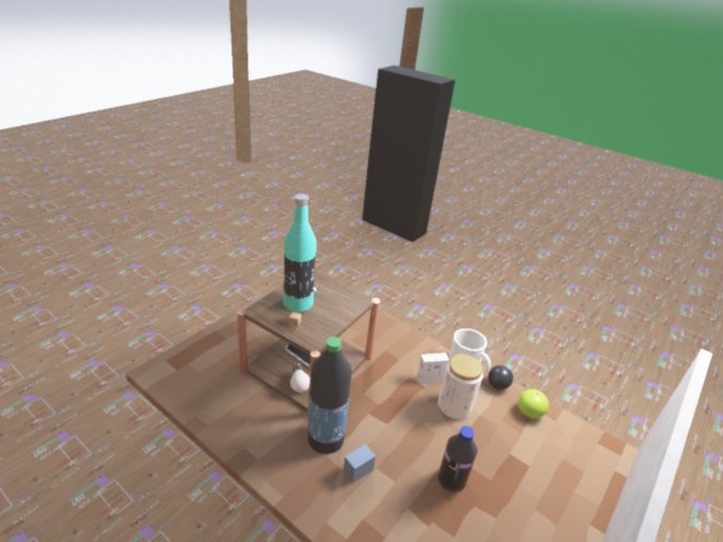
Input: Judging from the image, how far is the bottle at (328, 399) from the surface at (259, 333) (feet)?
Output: 1.6 ft
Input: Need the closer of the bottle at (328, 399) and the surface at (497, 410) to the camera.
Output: The bottle at (328, 399)
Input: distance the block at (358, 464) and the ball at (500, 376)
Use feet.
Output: 1.6 ft
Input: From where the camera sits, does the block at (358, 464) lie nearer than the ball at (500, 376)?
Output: Yes
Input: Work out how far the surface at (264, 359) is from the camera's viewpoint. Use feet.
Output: 4.6 ft
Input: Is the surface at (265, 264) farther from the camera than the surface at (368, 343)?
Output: Yes
